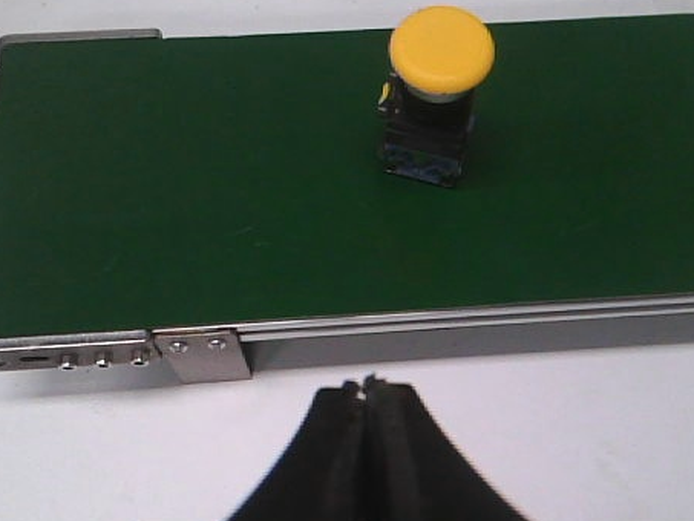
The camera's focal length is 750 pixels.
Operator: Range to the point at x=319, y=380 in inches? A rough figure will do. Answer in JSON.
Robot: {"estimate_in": 15}
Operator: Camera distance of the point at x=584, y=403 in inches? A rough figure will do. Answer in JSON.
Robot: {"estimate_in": 14}
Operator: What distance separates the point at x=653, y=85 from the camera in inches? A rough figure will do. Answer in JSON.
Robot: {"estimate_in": 14}
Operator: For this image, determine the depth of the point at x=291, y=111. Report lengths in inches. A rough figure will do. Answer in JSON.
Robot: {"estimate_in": 14}
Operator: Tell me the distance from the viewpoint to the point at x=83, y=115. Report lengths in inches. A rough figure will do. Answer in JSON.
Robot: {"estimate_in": 14}
